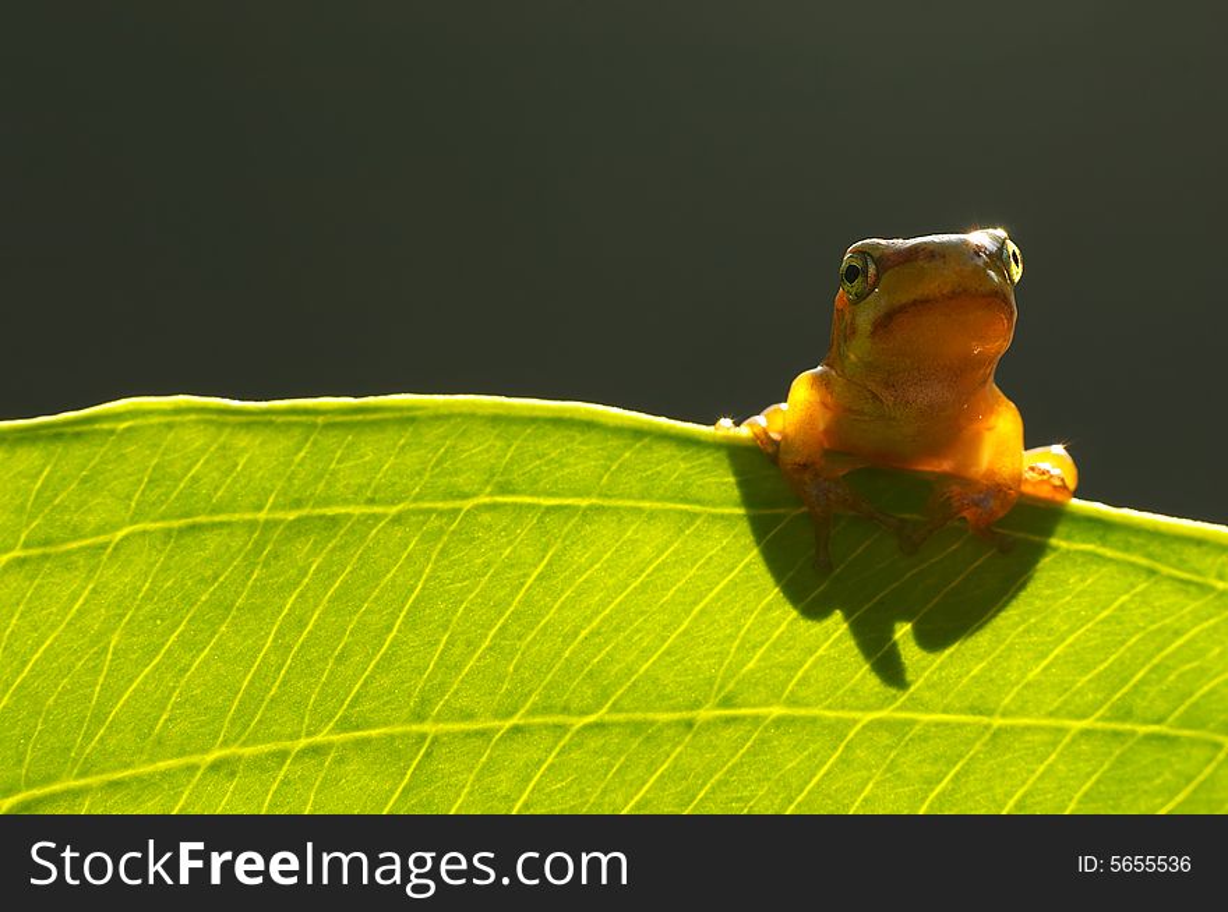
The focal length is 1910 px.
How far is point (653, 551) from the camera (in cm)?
8.1
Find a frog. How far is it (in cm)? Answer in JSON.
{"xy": [916, 392], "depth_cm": 11.2}
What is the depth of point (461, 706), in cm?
8.0
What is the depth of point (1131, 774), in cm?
8.0
